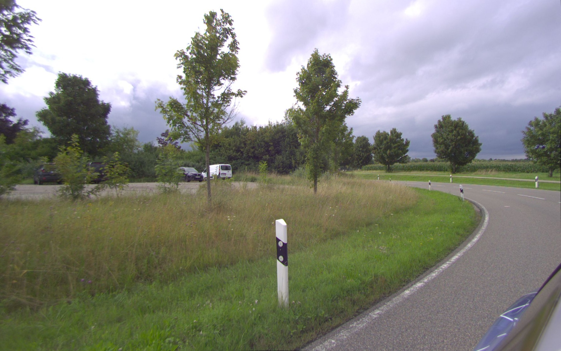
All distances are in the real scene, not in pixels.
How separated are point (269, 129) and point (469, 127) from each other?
121 ft

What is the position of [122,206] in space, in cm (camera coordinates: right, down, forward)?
(-481, 104, 905)

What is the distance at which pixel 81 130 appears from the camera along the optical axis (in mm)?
30819

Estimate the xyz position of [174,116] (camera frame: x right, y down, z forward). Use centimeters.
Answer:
(-328, -171, 936)

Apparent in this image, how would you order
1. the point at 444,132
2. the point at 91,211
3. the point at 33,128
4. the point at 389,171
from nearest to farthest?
the point at 91,211 < the point at 33,128 < the point at 444,132 < the point at 389,171

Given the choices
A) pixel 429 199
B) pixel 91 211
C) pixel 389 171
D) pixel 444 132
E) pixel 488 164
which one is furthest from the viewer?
pixel 389 171

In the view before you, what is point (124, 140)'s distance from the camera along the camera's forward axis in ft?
119

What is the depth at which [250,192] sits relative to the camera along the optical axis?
13.3 m

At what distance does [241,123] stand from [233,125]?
4.80 meters

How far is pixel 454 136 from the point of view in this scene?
51.0 meters

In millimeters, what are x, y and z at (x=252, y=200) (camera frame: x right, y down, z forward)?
(-952, 1071, 11484)

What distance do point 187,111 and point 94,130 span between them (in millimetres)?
27315

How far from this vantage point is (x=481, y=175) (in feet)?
145

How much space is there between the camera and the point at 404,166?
79.4 metres

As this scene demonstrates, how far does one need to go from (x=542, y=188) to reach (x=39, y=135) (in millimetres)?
48351

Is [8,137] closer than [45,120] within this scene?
No

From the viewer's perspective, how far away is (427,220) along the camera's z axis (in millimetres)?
9883

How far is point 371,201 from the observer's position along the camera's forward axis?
13.9 metres

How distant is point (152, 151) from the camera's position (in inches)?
1519

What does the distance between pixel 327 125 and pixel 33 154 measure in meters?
30.5

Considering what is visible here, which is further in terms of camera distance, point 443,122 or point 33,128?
point 443,122

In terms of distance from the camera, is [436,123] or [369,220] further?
[436,123]

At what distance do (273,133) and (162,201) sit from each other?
29.4 metres
